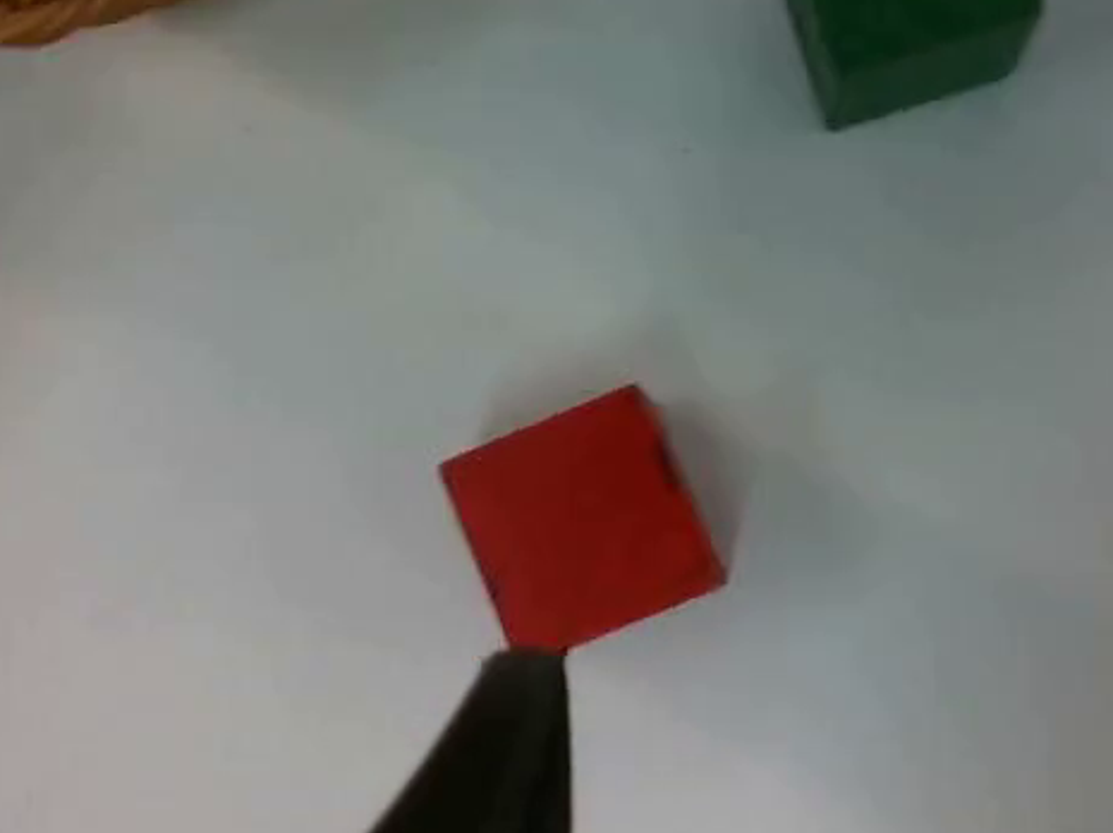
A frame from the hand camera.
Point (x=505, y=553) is 1.8 in above the table.
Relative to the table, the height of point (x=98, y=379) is 0.0 in.
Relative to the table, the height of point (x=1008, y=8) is 2.0 in.
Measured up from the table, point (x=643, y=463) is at 1.8 in.
